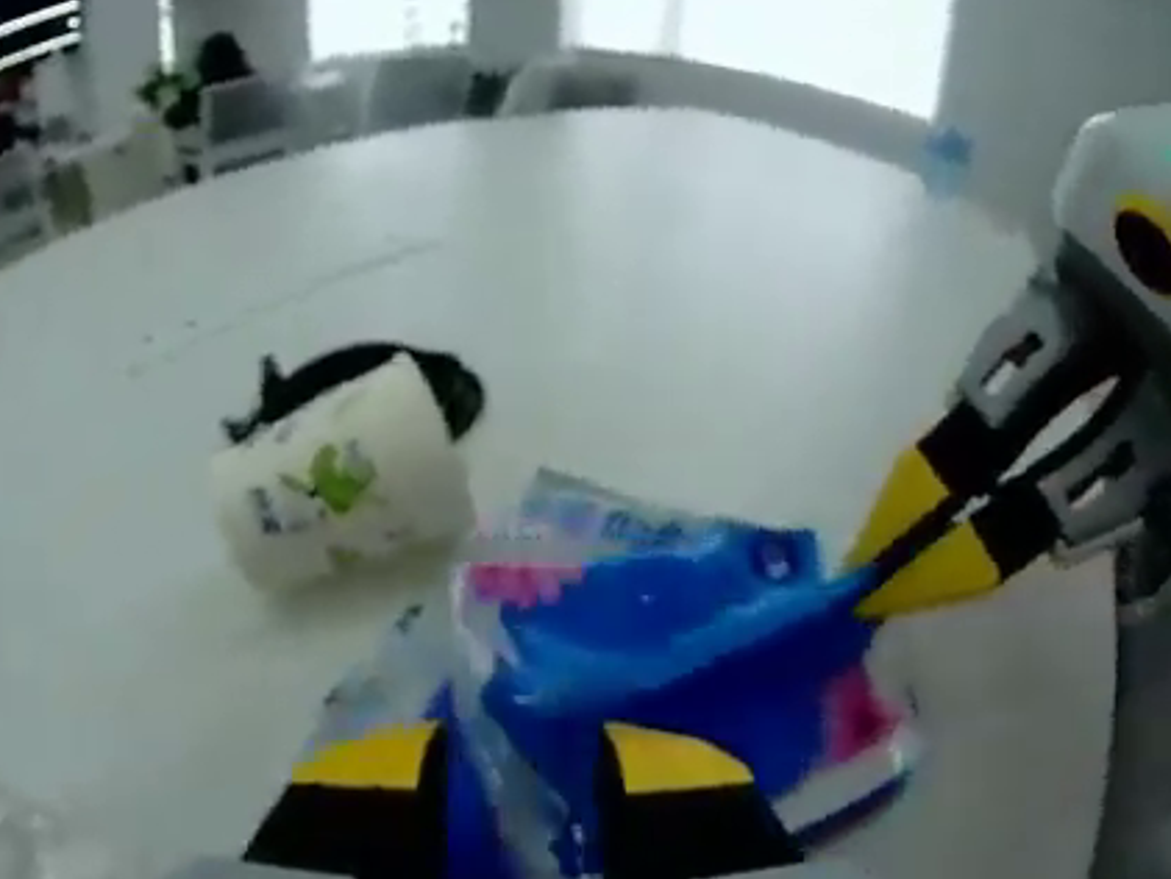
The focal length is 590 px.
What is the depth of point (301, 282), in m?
0.429
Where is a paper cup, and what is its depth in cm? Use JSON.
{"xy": [354, 479], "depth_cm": 18.3}
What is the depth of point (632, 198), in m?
0.620
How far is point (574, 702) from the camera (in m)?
0.128
